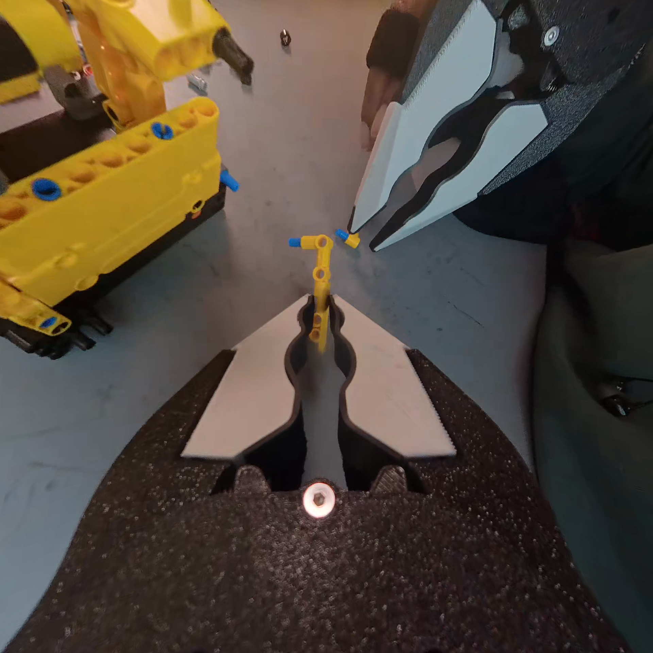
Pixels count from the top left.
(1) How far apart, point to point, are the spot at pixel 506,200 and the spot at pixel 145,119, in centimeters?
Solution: 26.6
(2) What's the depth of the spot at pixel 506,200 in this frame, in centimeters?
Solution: 24.0
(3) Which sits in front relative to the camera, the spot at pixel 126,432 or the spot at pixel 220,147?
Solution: spot at pixel 126,432
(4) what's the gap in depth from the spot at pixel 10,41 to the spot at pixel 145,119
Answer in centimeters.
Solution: 5.4
